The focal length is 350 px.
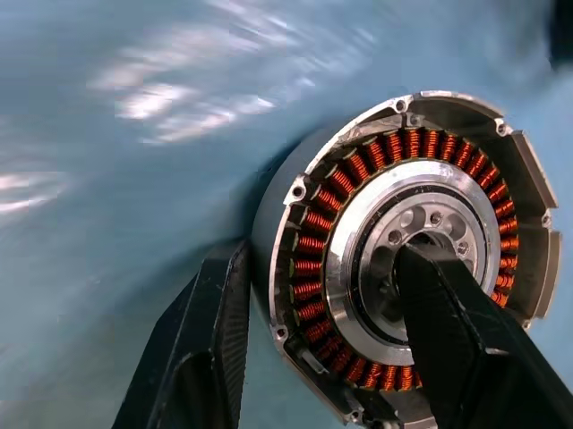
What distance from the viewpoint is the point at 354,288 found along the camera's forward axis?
0.098 m

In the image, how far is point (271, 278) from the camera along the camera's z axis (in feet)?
0.297

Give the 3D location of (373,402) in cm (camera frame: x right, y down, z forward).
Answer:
(2.6, 5.3, 9.9)

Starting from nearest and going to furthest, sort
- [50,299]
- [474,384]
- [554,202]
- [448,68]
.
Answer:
[474,384] → [50,299] → [554,202] → [448,68]

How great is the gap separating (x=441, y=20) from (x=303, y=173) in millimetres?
97

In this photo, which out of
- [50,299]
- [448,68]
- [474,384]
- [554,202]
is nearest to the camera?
[474,384]

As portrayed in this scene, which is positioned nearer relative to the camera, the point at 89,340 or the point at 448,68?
the point at 89,340

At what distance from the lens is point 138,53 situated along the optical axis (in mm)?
86

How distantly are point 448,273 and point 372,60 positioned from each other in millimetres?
80

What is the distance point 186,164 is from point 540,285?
0.117 m

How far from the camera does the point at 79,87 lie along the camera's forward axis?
81 millimetres

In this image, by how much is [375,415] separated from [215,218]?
2.78 inches

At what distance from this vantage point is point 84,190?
8.5cm

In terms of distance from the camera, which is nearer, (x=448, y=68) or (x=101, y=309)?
(x=101, y=309)

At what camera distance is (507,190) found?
0.372 feet

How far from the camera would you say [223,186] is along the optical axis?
10.0 centimetres

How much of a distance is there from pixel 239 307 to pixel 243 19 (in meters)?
0.079

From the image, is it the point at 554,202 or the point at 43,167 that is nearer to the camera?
the point at 43,167

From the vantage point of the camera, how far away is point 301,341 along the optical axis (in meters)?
0.097

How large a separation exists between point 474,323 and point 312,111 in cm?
7.5

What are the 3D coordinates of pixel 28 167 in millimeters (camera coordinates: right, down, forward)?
(-58, -11, 79)

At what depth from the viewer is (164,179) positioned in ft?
0.306

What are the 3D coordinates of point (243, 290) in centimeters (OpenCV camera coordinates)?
(-1.0, 2.0, 9.1)
